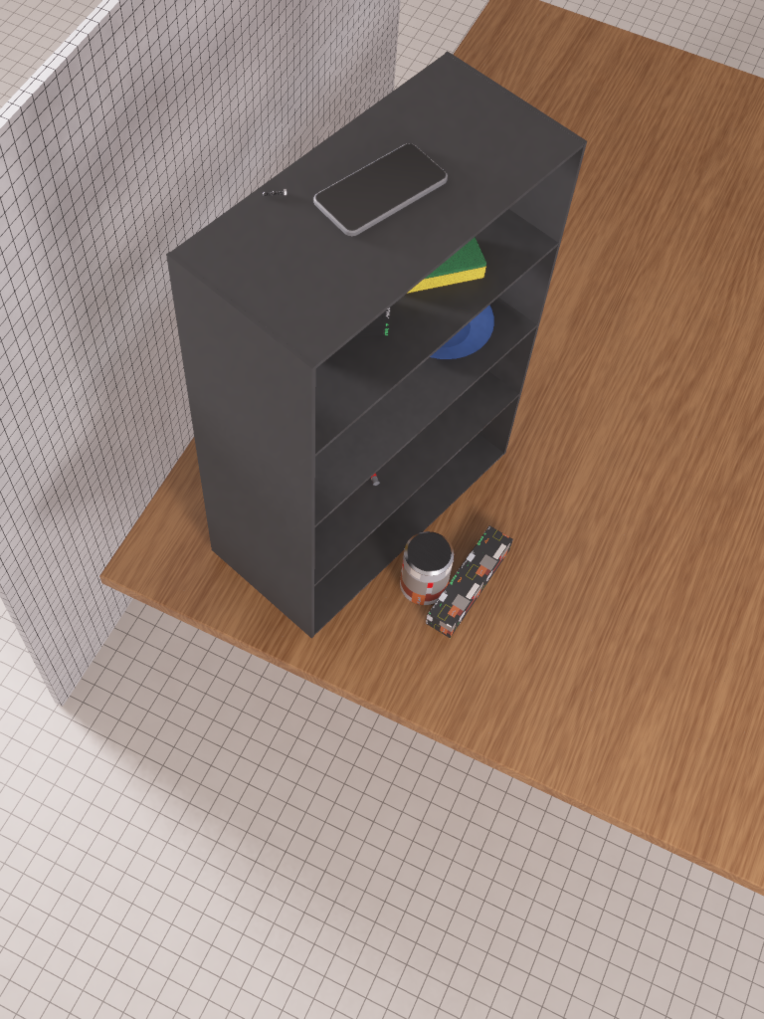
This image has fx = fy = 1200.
How about the can seen at (426, 567), does it exceed 4 centimetres across?
yep
Would you say the box seen at (469, 581) is wider than 3 centimetres?
yep
Estimate depth: the can seen at (426, 567). Round it. Spell it out.
one hundred seventy-six centimetres
Please identify which of the box seen at (469, 581) and the phone seen at (380, 189) is nearest the camera.
the phone
